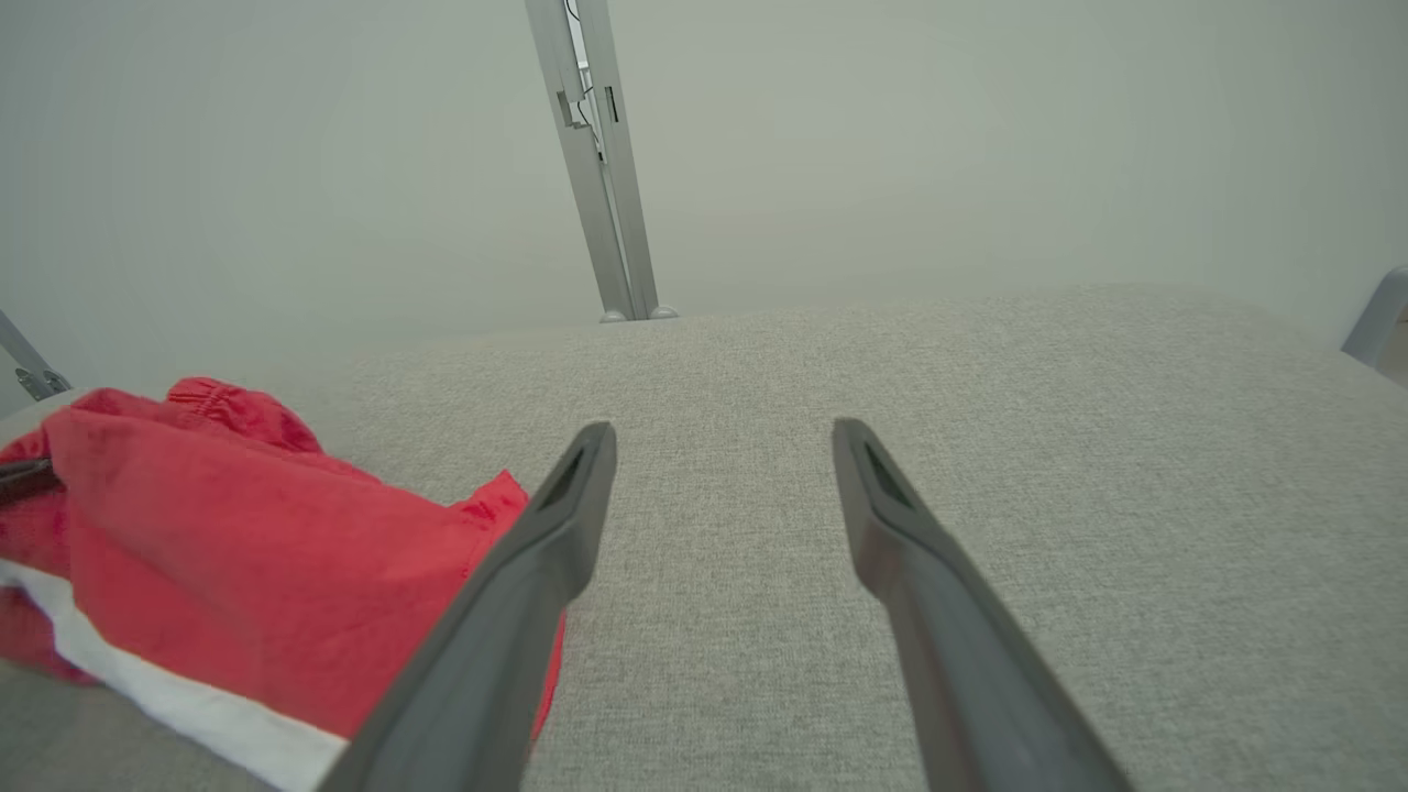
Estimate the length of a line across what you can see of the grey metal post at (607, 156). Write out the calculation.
Physical size ≈ 7.7 cm
Edge pixels: (567, 166), (631, 151)
Apparent size = sqrt((631 - 567)^2 + (166 - 151)^2) = 66 px
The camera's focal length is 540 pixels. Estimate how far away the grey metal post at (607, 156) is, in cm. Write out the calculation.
Distance from the camera = focal length * physical size / apparent size = 540 * 7.7 / 66 = 63.0 cm
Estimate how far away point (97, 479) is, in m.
0.173
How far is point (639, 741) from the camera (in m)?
0.167
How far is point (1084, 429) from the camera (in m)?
0.257
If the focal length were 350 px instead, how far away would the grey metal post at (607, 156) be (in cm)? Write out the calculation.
Distance from the camera = focal length * physical size / apparent size = 350 * 7.7 / 66 = 40.8 cm
